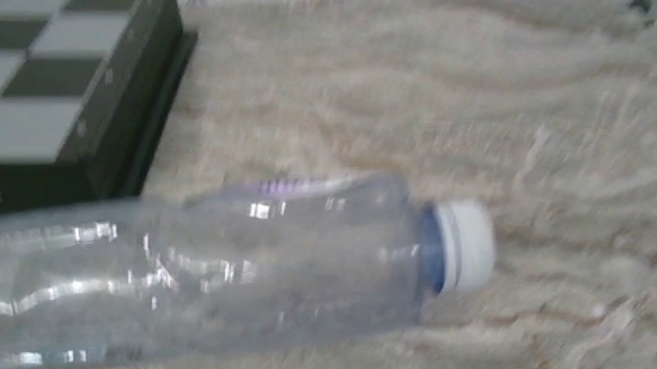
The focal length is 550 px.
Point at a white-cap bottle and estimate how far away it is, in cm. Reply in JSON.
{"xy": [189, 268], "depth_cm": 17.4}
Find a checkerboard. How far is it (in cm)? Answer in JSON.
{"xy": [20, 72], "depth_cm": 25.5}
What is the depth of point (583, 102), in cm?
31.0
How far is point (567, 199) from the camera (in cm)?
25.8
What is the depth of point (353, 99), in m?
0.31
